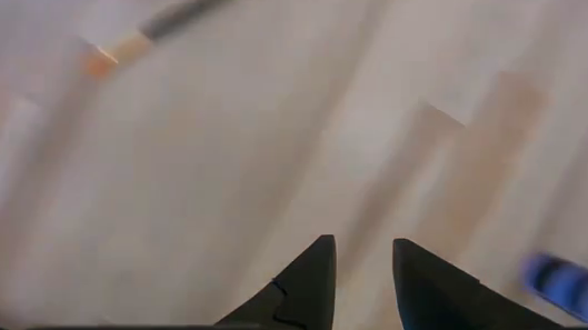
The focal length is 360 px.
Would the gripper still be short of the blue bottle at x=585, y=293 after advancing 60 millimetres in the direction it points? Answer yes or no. yes
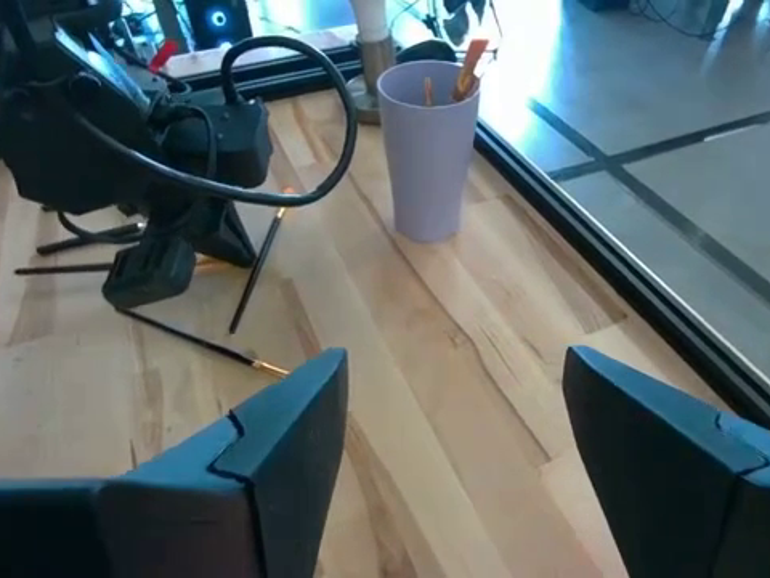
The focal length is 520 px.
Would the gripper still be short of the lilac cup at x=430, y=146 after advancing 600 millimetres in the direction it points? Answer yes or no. no
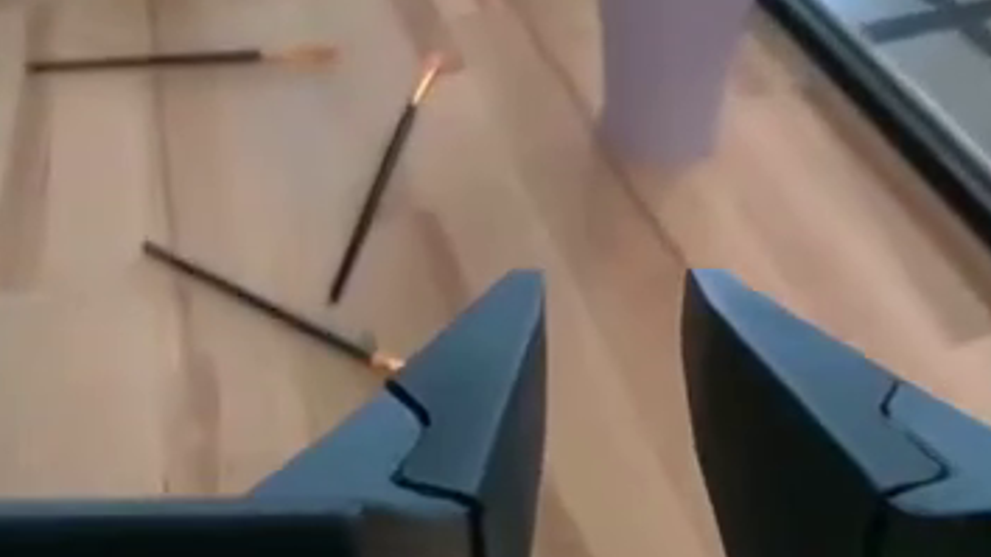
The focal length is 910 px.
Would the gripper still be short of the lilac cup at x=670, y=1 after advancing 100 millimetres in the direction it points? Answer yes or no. yes
